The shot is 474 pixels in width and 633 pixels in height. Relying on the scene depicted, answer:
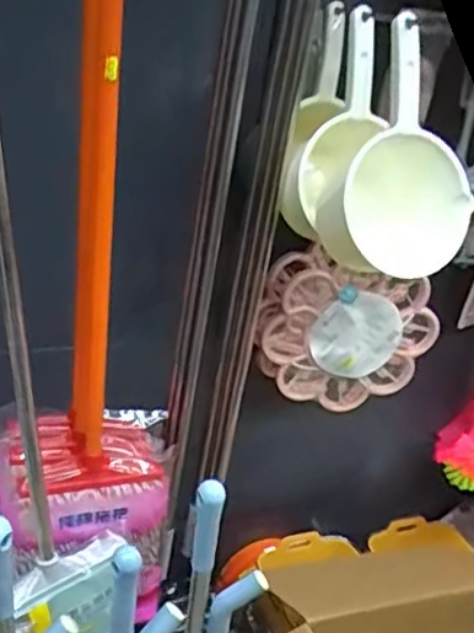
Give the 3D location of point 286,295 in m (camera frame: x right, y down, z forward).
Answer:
(0.076, -0.031, 1.104)

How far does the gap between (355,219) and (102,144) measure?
28.5cm

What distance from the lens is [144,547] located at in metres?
1.035

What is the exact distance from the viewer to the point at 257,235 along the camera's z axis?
973mm

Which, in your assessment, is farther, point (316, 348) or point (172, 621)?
point (316, 348)

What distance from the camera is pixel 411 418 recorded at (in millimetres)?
1526

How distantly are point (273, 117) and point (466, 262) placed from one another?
1.753 feet

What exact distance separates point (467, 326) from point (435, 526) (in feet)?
1.381

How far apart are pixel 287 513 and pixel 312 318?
0.560 meters

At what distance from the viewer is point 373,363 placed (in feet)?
3.797

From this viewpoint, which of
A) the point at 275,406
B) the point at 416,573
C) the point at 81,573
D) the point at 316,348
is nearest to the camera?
the point at 81,573

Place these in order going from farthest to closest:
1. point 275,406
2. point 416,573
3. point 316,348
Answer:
1. point 275,406
2. point 416,573
3. point 316,348

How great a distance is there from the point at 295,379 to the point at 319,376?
4.0 cm

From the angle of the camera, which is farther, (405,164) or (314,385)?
(314,385)

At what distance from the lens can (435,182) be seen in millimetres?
846

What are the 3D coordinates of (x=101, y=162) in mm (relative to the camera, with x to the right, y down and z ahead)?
(-143, -160, 754)

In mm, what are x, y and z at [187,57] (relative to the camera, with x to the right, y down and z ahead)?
(-63, -319, 911)

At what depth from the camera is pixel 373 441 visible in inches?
59.92

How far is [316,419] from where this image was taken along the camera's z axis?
146.6 cm

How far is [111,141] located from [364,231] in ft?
0.960

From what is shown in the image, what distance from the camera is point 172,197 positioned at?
1.025m

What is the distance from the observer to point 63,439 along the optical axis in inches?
38.84

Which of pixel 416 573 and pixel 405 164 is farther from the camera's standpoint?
pixel 416 573
